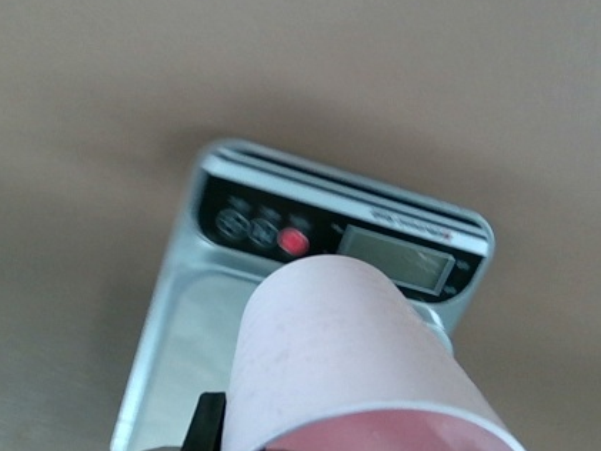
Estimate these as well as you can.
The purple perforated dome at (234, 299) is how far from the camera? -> not in the image
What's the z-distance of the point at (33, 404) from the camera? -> 31.1 centimeters
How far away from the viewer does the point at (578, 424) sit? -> 35.8 centimeters
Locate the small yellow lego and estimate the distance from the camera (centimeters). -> not in frame
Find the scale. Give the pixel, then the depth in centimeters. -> (179, 350), 26.8 centimeters
